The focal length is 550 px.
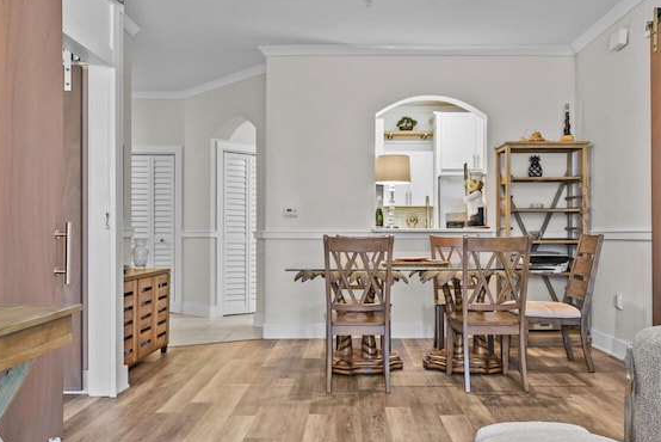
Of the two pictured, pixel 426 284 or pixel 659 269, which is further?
pixel 426 284

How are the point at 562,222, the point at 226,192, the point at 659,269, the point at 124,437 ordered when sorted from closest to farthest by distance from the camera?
the point at 124,437
the point at 659,269
the point at 562,222
the point at 226,192

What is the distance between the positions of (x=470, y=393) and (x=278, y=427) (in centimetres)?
124

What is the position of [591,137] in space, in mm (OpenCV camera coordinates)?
(2324, -739, 4850)

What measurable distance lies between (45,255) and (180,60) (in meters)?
3.72

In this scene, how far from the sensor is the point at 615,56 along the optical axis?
4.36 meters

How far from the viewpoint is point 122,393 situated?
3.41m

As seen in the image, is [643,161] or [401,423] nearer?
[401,423]

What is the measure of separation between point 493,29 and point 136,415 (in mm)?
4058

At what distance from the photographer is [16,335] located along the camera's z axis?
4.71ft

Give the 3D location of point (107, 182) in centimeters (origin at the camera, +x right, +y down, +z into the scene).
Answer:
(-134, -23, 337)

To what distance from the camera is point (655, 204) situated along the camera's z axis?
10.7 ft

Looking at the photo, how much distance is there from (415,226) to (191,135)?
2.95 m

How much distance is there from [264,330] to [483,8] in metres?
3.39

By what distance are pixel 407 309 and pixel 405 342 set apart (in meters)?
0.35

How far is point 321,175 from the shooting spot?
5.26m

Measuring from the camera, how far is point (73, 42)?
3002 mm

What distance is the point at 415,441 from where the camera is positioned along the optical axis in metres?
2.57

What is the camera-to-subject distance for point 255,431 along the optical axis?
2734 mm

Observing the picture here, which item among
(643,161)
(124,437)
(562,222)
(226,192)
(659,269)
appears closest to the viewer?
(124,437)

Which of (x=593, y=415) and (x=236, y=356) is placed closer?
(x=593, y=415)

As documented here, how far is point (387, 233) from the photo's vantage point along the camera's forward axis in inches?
204

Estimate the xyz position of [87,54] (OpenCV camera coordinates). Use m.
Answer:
(-1.38, -0.95, 3.18)
